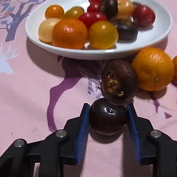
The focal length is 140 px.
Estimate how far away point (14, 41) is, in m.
0.219
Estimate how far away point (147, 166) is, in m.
0.100
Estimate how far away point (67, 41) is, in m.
0.150
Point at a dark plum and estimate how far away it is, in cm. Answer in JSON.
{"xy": [108, 117], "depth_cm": 10.6}
